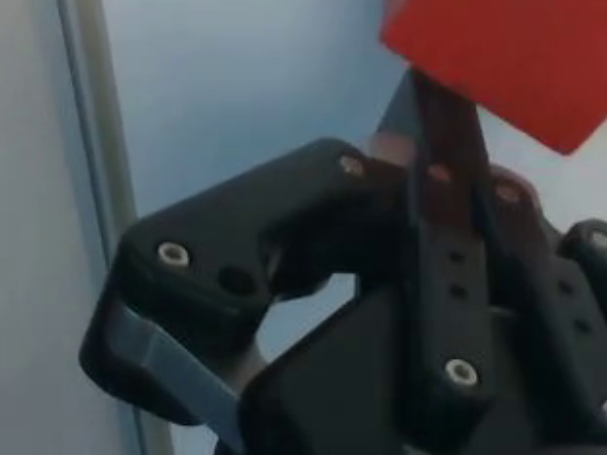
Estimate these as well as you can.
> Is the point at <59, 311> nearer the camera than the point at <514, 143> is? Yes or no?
No
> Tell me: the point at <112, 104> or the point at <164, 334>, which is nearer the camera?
The point at <164, 334>
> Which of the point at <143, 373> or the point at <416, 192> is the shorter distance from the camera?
The point at <143, 373>
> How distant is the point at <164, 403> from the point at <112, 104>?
17.4 centimeters
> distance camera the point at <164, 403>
16.0 centimeters
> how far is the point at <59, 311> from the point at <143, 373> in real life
21.8 centimeters
